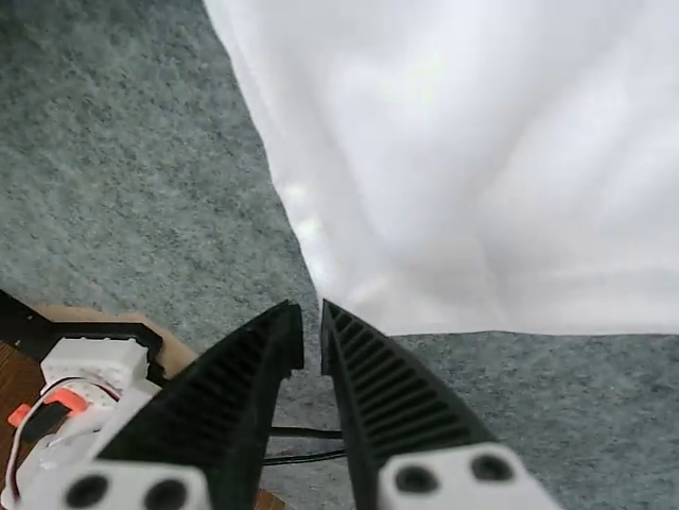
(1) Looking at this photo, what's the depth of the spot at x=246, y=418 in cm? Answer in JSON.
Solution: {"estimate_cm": 9.2}
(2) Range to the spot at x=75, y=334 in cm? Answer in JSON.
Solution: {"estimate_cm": 24.3}
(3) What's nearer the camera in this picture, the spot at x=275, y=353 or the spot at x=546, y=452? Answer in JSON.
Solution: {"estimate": "spot at x=275, y=353"}
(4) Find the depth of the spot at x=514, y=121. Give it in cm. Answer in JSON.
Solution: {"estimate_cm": 12.5}
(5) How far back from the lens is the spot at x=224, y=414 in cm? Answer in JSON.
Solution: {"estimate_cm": 9.1}
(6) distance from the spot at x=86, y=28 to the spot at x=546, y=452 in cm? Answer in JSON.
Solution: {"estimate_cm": 24.5}
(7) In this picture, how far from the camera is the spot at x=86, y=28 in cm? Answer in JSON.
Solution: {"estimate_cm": 13.6}
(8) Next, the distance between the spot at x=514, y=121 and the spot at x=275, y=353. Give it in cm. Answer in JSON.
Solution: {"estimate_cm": 8.4}
